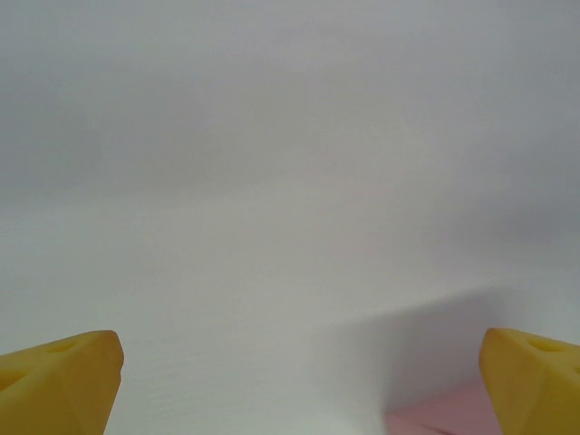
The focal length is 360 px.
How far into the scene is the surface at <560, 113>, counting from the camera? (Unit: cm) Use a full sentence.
Seen from the camera, the surface at <560, 113> lies at a depth of 45.7 centimetres.
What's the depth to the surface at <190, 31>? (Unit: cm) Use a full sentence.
The camera is separated from the surface at <190, 31> by 31.3 centimetres.
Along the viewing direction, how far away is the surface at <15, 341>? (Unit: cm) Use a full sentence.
From where the picture was taken, the surface at <15, 341> is about 21.8 centimetres away.
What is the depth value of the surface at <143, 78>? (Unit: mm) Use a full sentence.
The estimated depth of the surface at <143, 78> from the camera is 288 millimetres.
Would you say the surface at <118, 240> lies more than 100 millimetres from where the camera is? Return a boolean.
true
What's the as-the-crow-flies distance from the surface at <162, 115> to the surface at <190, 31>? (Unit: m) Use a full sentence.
The distance separating the surface at <162, 115> and the surface at <190, 31> is roughly 0.089 metres.
